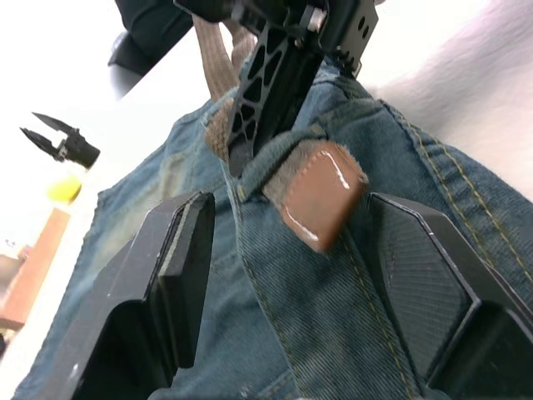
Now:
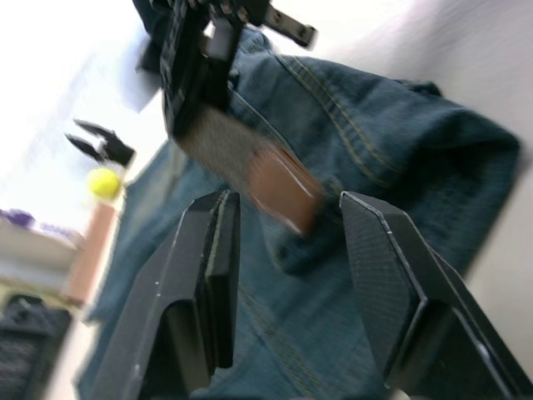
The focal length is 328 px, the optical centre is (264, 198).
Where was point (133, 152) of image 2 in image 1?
[99, 153]
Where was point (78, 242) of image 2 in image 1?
[22, 251]
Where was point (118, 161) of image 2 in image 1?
[81, 162]
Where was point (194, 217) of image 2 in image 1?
on the gripper
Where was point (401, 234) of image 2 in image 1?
on the gripper
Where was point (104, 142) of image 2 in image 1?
[66, 138]
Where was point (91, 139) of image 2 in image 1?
[50, 134]
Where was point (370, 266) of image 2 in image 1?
on the gripper
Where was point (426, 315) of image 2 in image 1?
on the gripper
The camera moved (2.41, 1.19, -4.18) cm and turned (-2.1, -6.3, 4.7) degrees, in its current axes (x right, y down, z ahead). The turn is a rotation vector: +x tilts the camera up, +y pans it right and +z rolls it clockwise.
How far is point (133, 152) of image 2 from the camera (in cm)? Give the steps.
In image 1: (99, 153)
Lens distortion: small
Without the rotation = (99, 153) rotated by (2.1, 6.3, -4.7) degrees = (138, 155)
Parallax in x = 138 - 133 = 5 px, too small to triangulate
Estimated depth ≈ 75.2 cm
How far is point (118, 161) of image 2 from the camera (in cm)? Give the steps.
In image 1: (81, 162)
Lens distortion: small
Without the rotation = (81, 162) rotated by (2.1, 6.3, -4.7) degrees = (122, 165)
Parallax in x = 122 - 118 = 4 px, too small to triangulate
Estimated depth ≈ 73.6 cm
